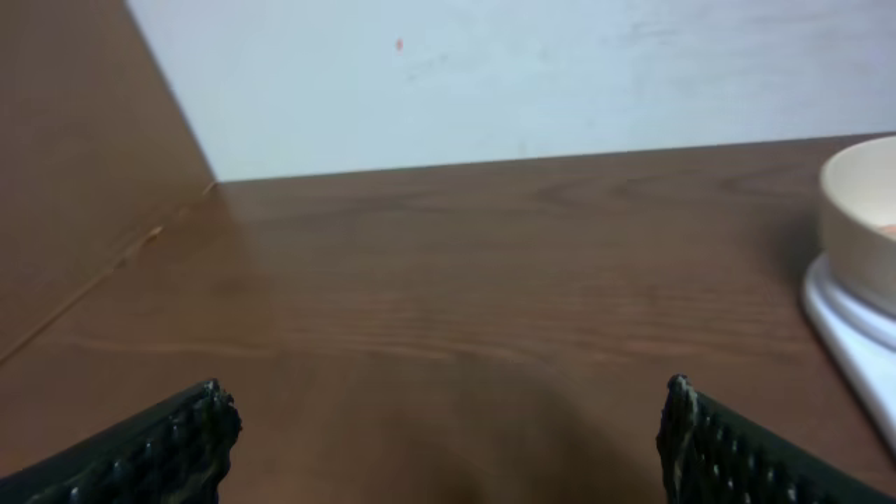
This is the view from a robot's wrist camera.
For alignment with the bowl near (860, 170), would you move the gripper left or right?
Options: left | right
right
Robot, how far forward along the approach axis is the scale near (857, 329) from your fingertips?
Options: 9.2 centimeters | 16.9 centimeters
16.9 centimeters
depth of the bowl
Options: 33.1 centimeters | 136.2 centimeters | 67.1 centimeters
33.1 centimeters
If the gripper were to line up with the scale, would it shift left or right?
Options: right | left
right
